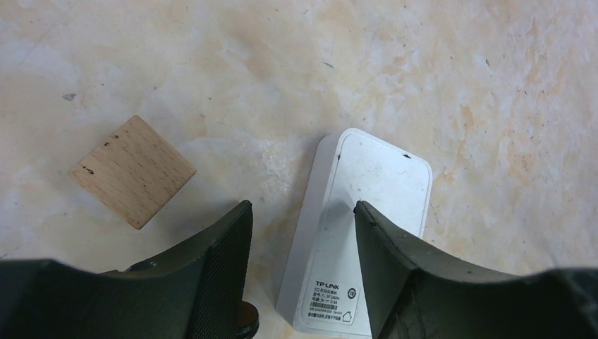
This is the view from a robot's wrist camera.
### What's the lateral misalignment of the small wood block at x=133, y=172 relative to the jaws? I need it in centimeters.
6.0 left

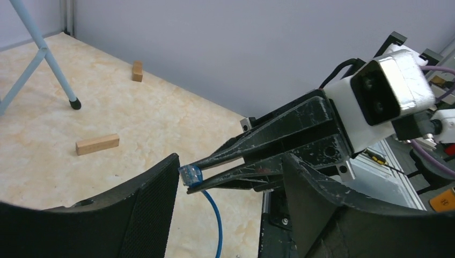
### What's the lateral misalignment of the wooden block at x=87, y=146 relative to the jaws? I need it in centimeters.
26.9 left

